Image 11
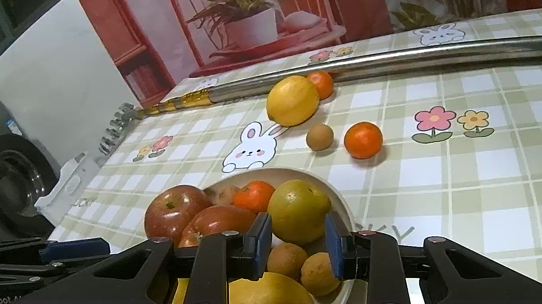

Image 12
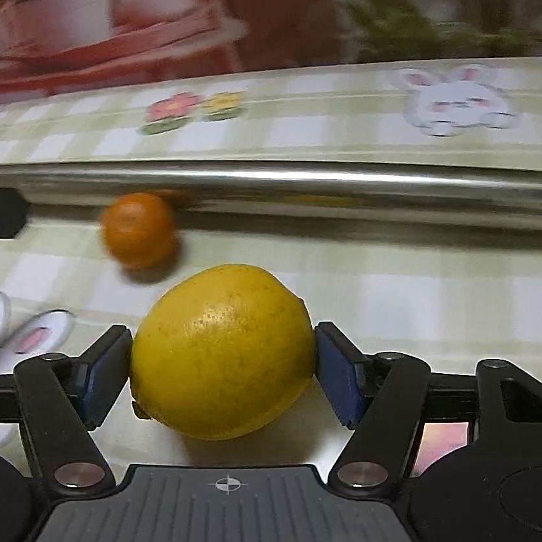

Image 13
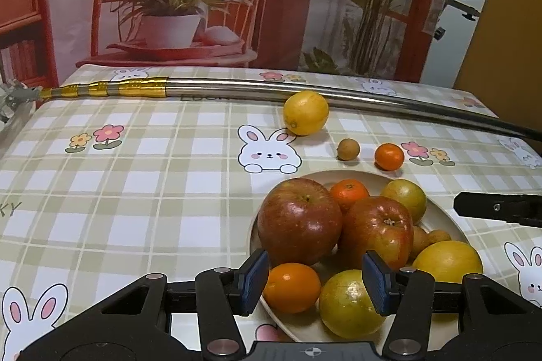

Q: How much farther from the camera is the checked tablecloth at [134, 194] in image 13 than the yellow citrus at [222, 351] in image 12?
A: 0.139 m
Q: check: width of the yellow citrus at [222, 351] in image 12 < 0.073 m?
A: yep
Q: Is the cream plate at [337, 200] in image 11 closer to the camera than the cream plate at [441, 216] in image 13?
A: yep
